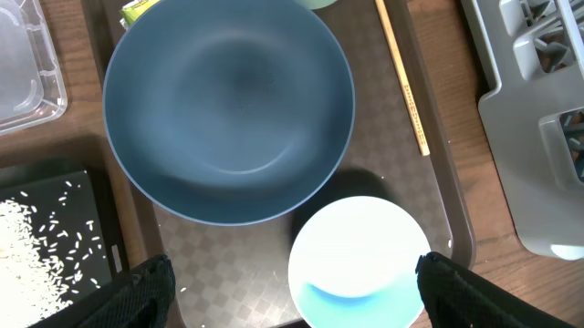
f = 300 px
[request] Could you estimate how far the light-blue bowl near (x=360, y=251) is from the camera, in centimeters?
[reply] Roughly 28.2 cm.
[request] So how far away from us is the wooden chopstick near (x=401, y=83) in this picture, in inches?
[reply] Roughly 11.6 in.
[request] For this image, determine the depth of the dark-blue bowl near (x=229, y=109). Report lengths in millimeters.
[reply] Roughly 283 mm.
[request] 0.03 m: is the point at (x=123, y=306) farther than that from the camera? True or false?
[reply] True.
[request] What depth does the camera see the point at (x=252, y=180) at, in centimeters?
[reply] Roughly 27.9 cm.
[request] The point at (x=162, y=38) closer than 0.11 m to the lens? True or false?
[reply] False.
